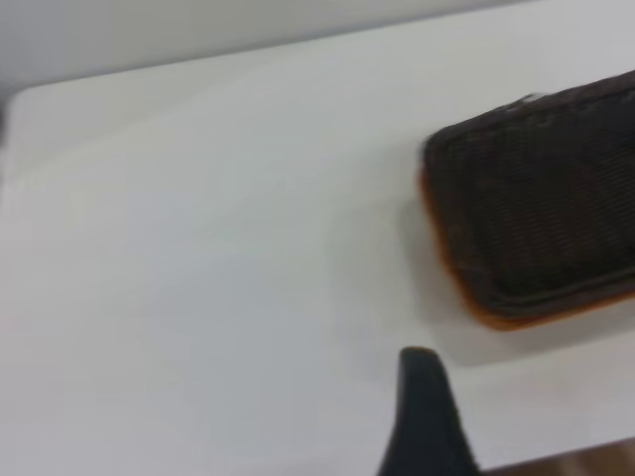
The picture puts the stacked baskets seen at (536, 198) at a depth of 0.604m.
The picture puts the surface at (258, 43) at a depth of 0.809m.
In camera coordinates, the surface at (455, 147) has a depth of 0.592m.
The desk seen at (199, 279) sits 0.656m from the camera.
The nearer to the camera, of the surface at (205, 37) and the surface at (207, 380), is the surface at (207, 380).
